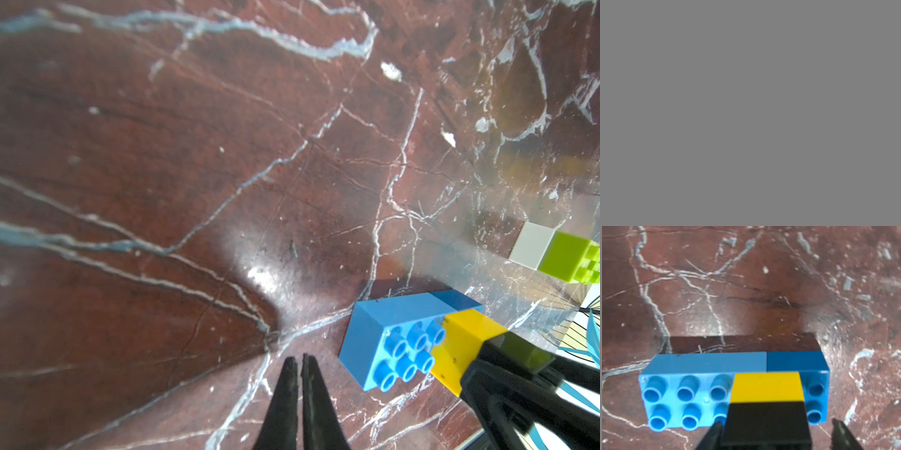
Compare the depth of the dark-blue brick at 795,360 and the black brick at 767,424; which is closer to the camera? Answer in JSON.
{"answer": "black brick"}

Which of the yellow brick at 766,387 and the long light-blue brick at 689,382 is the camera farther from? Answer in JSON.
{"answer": "long light-blue brick"}

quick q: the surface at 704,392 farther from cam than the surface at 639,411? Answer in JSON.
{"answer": false}

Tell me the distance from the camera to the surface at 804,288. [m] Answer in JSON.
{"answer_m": 0.113}

